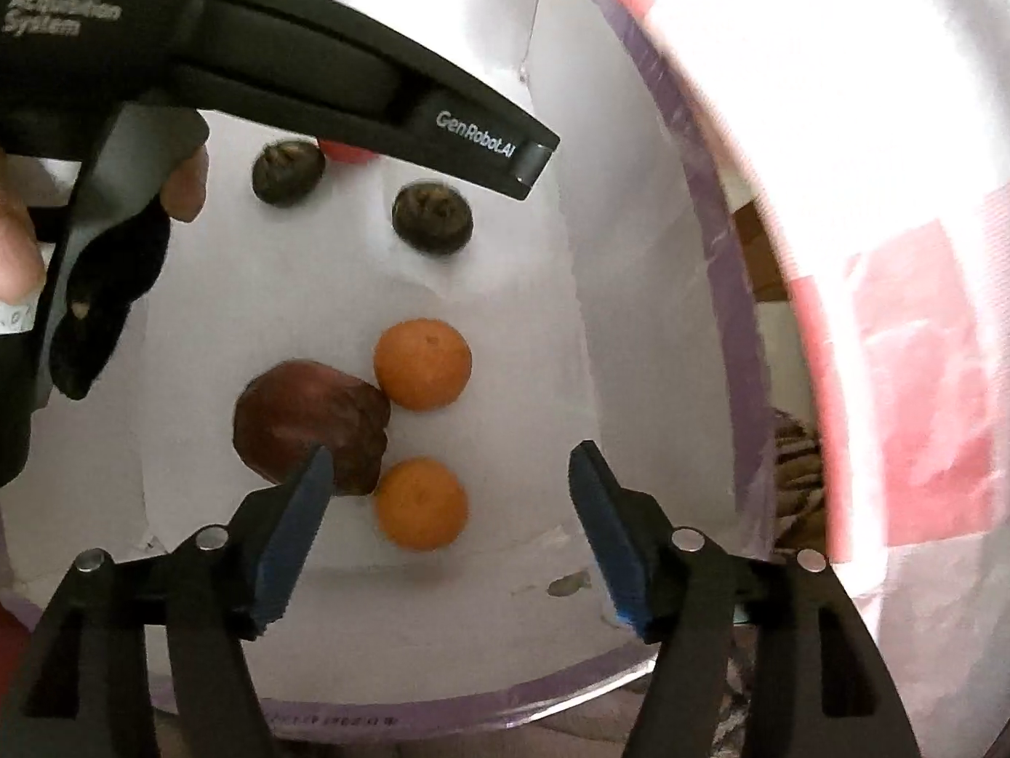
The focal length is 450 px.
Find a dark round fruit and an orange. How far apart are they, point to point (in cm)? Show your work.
Dark round fruit: at (430, 215), depth ≈ 22.5 cm
Orange: at (422, 504), depth ≈ 19.2 cm
Difference in the image plane ≈ 13.8 cm
Depth difference = 22.5 - 19.2 = 3.3 cm
Straight-line distance = √(difference in the image plane² + depth difference²) = √(13.8² + 3.3²) = 14.2 cm
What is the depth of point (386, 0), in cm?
21.7
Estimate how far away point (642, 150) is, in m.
0.16
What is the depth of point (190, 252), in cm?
23.0
